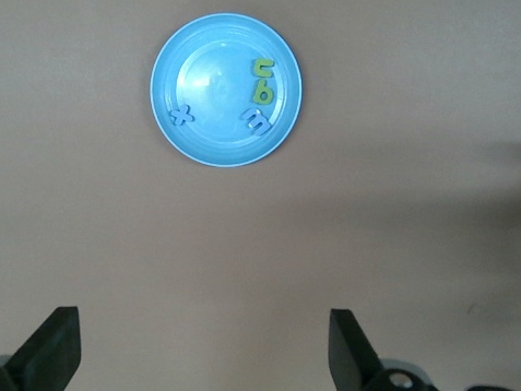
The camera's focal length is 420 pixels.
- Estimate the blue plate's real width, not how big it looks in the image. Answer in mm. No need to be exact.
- approx. 198mm
